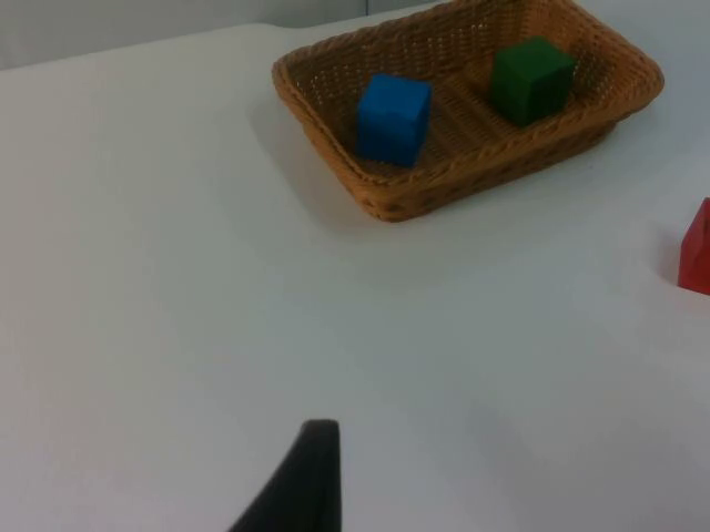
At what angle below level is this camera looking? 49°
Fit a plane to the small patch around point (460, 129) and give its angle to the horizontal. 1°
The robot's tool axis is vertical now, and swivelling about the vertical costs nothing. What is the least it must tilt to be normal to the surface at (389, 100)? 1°
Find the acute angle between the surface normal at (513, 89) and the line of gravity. 90°
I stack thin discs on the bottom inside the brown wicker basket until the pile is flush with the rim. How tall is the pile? 5.5 centimeters
